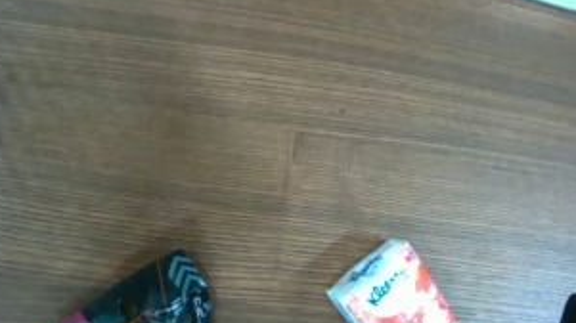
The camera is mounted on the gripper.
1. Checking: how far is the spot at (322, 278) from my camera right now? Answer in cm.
Approximately 37.1 cm
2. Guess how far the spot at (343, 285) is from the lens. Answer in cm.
Approximately 35.9 cm
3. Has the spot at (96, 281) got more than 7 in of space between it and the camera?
Yep
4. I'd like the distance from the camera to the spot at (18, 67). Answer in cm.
Approximately 32.7 cm
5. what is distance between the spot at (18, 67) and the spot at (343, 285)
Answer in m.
Approximately 0.217 m
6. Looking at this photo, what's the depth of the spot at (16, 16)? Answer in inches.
Approximately 13.0 in
